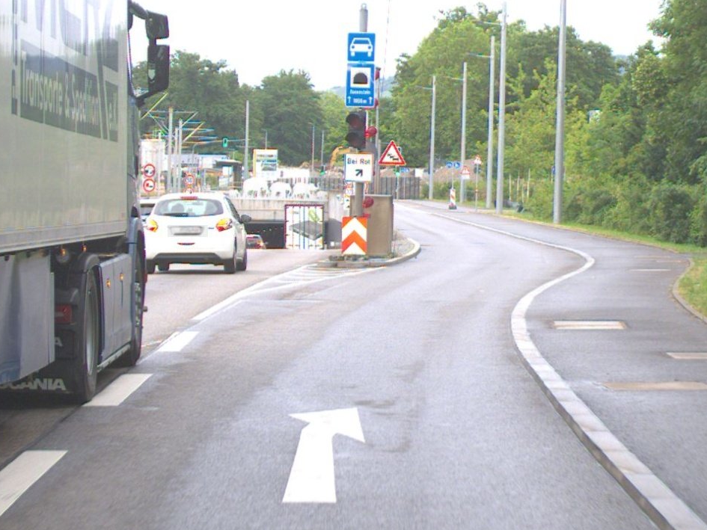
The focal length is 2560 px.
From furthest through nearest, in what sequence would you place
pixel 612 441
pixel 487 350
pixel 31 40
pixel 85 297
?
1. pixel 487 350
2. pixel 85 297
3. pixel 612 441
4. pixel 31 40

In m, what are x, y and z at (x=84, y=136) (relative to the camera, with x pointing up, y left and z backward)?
(0.78, 1.64, -15.60)

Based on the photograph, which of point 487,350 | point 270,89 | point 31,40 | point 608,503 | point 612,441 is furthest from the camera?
point 270,89

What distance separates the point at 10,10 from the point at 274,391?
6.63 metres

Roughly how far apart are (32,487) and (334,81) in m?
39.7

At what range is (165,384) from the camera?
19.6 meters

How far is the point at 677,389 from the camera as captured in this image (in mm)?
18271

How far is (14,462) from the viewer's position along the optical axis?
14.0m

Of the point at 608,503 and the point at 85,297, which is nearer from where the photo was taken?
the point at 608,503

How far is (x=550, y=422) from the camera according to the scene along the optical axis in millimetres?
16566

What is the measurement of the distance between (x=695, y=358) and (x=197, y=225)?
24370mm

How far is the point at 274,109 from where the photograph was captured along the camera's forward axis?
52.2 meters

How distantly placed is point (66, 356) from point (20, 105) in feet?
13.0

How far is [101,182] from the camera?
16599mm

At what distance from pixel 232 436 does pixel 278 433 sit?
46cm

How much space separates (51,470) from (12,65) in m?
2.23

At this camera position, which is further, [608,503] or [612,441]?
[612,441]

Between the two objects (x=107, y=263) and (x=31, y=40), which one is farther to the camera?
(x=107, y=263)

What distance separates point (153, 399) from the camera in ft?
58.9

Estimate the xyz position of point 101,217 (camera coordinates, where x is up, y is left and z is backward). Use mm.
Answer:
(309, 1636, -16634)

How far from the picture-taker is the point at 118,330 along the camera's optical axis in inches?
713

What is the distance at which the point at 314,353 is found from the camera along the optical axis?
2310cm

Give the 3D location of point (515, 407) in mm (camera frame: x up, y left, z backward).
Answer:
(-977, -1113, -17693)
